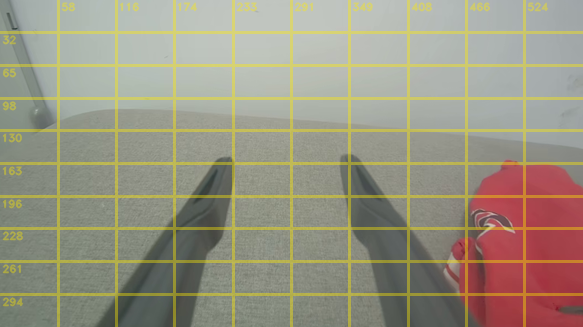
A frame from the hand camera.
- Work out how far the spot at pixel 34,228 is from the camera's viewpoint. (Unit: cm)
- roughly 24.1 cm
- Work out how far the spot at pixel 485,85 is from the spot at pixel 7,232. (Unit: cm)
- roughly 88.7 cm
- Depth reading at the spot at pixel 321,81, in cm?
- roughly 64.2 cm
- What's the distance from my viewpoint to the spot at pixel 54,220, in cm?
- roughly 25.0 cm
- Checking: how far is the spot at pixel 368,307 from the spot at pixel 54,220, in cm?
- roughly 28.5 cm
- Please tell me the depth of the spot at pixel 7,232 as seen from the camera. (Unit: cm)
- roughly 23.6 cm
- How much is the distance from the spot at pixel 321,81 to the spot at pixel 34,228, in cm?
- roughly 56.6 cm
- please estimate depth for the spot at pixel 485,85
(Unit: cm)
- roughly 64.6 cm
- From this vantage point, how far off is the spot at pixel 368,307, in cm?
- roughly 20.9 cm
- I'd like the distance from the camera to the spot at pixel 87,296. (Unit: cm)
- roughly 20.0 cm
